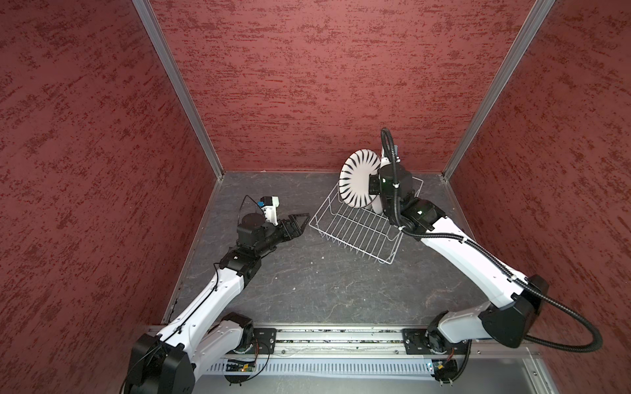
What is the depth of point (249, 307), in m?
0.825
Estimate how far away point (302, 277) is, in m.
0.890
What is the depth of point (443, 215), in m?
0.512
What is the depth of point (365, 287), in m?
0.870
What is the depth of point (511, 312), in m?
0.405
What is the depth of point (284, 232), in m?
0.691
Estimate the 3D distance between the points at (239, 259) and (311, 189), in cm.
64.7
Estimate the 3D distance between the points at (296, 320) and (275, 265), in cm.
21.9
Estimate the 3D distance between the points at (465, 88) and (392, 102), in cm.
28.2
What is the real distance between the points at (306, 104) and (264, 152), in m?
0.345
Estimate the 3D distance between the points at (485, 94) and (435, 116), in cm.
19.6
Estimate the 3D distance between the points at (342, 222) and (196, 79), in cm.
81.0
